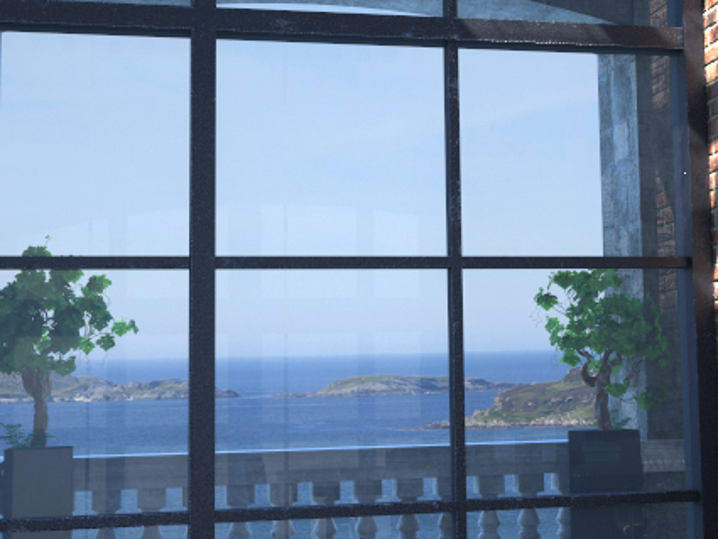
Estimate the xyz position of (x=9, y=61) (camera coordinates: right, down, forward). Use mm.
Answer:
(-1142, -687, 5061)

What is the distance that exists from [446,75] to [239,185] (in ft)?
2.71

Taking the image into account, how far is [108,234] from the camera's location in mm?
5062

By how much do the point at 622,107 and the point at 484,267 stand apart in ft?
2.61

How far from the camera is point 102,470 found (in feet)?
16.4

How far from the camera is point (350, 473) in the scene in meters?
5.12

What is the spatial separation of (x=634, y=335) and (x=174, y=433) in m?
1.63

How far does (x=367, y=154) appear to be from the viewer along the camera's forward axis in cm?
522

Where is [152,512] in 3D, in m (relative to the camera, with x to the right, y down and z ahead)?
(-0.66, 0.79, 5.01)

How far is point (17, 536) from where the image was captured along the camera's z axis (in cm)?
494

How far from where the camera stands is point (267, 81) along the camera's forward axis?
5185 mm

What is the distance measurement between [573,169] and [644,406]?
0.88 m

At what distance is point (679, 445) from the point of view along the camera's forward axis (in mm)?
5302

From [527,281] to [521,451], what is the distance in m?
0.60

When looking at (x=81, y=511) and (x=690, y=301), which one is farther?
(x=690, y=301)

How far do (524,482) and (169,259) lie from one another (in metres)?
1.43

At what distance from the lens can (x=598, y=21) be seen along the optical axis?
5.39 m

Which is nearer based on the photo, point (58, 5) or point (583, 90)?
point (58, 5)

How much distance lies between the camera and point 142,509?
5.01m

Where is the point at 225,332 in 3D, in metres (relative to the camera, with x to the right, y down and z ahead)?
(-0.44, 0.21, 5.09)
